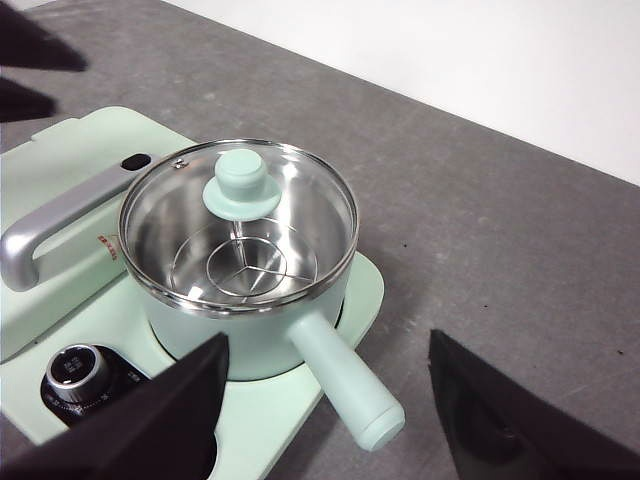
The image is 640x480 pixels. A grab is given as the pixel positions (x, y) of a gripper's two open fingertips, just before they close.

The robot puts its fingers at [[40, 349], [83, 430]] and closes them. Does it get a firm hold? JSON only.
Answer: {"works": true}

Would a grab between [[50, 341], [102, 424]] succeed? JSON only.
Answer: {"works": true}

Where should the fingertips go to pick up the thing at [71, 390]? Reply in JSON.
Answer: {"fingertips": [[71, 430], [88, 332]]}

